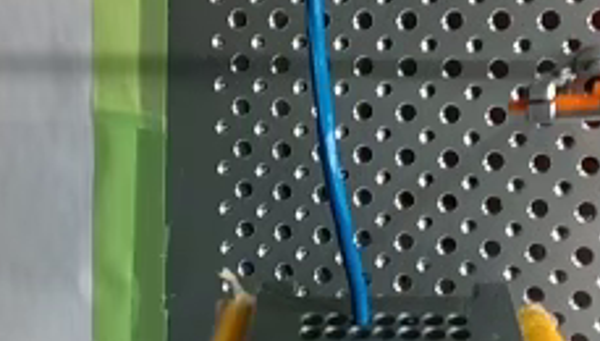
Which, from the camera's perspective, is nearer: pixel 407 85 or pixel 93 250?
pixel 407 85

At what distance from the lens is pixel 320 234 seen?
377mm

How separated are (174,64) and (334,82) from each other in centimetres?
8.1

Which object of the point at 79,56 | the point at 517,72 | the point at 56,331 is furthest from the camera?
the point at 56,331

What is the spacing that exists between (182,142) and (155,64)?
3.9 cm

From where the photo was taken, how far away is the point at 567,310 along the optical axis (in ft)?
1.108

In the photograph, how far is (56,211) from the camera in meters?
0.429

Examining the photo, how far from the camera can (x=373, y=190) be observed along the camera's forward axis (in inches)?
14.21

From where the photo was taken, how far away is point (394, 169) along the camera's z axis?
0.356 m

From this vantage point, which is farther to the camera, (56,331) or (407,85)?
(56,331)

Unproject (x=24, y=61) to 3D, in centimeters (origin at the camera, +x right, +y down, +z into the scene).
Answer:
(-13.9, -5.5, 42.2)

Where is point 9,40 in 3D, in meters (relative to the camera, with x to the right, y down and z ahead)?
(-0.147, -0.065, 0.423)

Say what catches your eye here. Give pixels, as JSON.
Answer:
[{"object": "blue cable", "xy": [331, 121]}]

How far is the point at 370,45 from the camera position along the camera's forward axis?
35.0 cm

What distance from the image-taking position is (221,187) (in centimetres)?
38.8

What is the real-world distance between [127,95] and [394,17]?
0.139 m

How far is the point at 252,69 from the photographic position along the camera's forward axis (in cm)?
37.2

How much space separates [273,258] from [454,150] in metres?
0.104
